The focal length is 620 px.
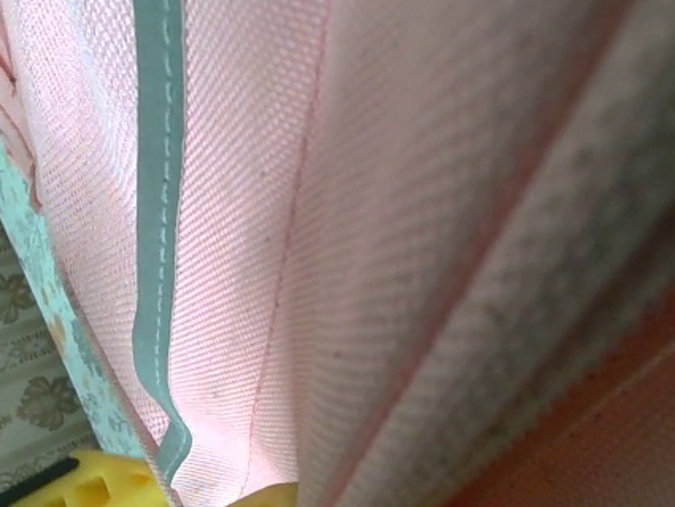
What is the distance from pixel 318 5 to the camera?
67mm

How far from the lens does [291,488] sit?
8.6 cm

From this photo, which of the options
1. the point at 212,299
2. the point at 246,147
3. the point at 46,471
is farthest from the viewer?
the point at 46,471

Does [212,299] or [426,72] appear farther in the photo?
[212,299]

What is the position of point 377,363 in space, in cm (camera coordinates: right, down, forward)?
(0.4, 1.0, 5.6)

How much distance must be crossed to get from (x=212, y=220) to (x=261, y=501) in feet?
0.14

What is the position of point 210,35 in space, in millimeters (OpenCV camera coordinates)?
(-17, -28, 82)

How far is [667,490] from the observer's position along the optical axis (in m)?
0.06

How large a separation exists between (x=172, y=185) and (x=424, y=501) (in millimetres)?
65

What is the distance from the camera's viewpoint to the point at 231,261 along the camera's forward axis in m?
0.10

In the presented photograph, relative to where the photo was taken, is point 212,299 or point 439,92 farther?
point 212,299

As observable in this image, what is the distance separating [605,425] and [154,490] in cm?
16.2

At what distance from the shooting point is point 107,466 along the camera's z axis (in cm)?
19.1

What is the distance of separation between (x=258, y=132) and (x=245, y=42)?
0.01 meters

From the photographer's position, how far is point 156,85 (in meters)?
0.09

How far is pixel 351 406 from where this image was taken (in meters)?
0.06

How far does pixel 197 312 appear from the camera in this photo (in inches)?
4.32

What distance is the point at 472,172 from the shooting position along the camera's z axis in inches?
1.85

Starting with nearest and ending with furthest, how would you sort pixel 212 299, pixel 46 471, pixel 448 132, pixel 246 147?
pixel 448 132, pixel 246 147, pixel 212 299, pixel 46 471

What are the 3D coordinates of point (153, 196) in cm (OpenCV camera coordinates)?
(-3.1, -1.0, 10.4)

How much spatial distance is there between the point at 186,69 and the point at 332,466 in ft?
0.19

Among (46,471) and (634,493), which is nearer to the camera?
(634,493)
